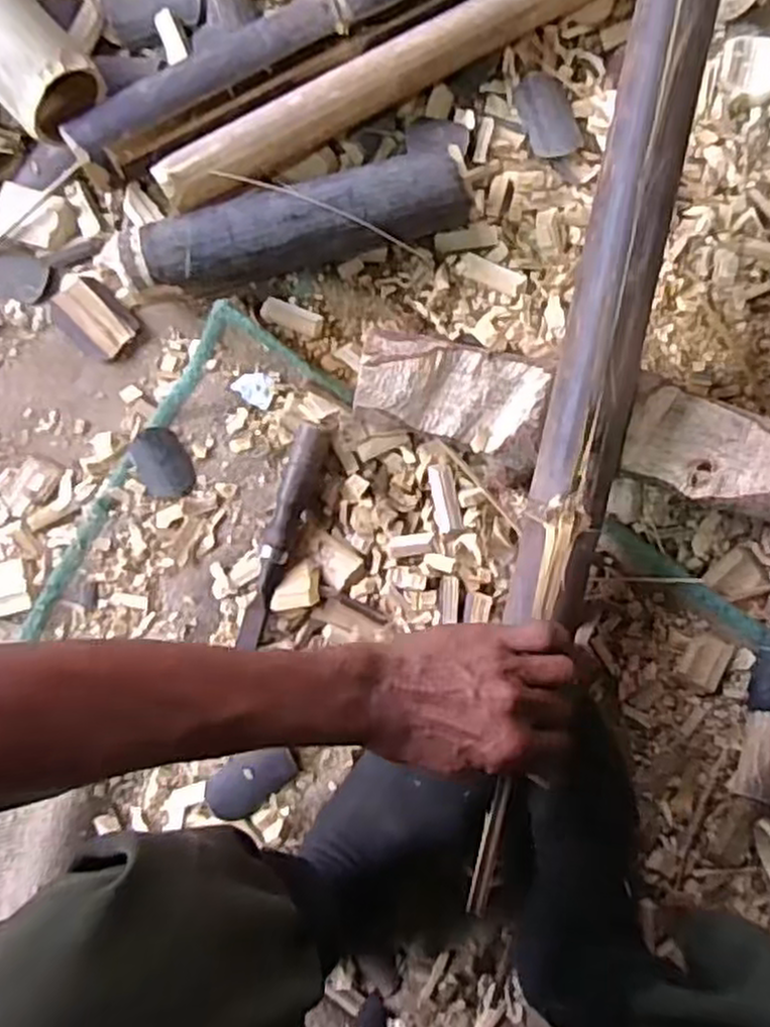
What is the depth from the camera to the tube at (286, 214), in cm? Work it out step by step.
Edges: (111, 270), (465, 183)
Actual size across the view ≈ 27.8 cm
Size in pixels = √((465 − 111)² + (270 − 183)²) = 365 px
Focal length ≈ 760 px
Distance = focal length × actual size / size in pixels = 760 × 27.8 / 365 = 57.9 cm
